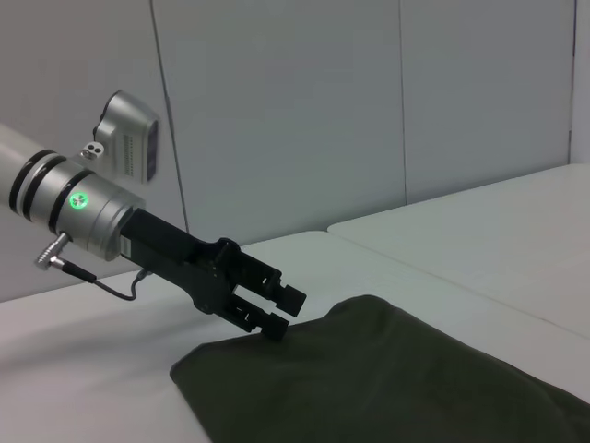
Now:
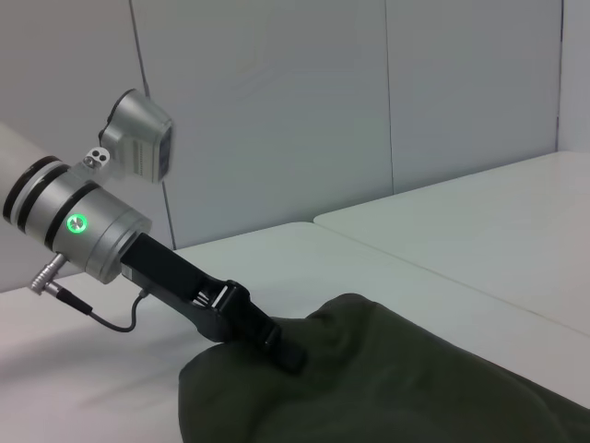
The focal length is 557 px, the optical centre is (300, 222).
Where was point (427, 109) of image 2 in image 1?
[439, 121]
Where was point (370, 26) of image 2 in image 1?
[383, 40]
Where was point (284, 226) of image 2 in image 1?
[298, 235]
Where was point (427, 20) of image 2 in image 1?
[439, 35]
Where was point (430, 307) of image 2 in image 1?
[442, 311]
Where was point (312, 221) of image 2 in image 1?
[325, 230]
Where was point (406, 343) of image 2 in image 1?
[418, 343]
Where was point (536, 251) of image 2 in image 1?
[547, 258]
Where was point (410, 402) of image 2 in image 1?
[422, 397]
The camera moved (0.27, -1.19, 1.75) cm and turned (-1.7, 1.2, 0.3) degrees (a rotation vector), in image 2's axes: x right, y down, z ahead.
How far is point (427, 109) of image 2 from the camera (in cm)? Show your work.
In image 1: (439, 121)
Lens distortion: small
Without the rotation = (439, 121) rotated by (1.7, -1.2, -0.3) degrees = (427, 104)
Disparity in y = 104 - 109 = -5 px, too small to triangulate
Estimated depth ≈ 96.6 cm
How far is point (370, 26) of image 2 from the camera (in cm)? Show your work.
In image 1: (383, 40)
Lens distortion: small
Without the rotation = (383, 40) rotated by (1.7, -1.2, -0.3) degrees = (371, 22)
Disparity in y = 22 - 26 = -4 px, too small to triangulate
Estimated depth ≈ 87.2 cm
